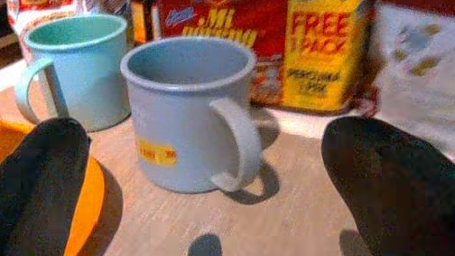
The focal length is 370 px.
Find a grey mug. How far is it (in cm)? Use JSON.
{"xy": [189, 110], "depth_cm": 20.7}
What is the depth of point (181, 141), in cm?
21.8
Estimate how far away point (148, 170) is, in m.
0.245
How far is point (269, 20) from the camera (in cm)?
28.3
